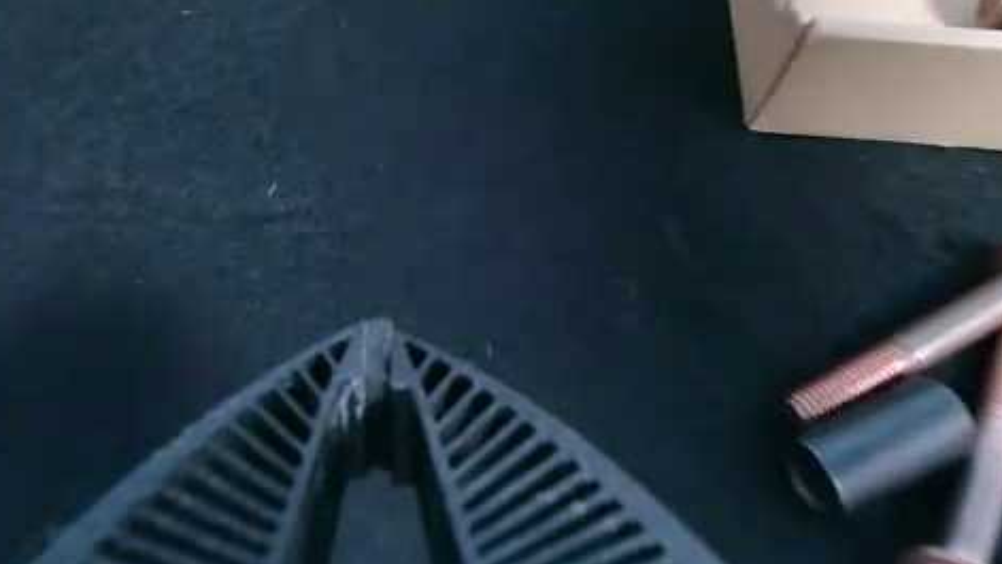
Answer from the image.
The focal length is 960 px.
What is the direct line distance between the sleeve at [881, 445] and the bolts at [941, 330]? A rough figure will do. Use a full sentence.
A string stretched from the sleeve at [881, 445] to the bolts at [941, 330] would measure 0.03 m.
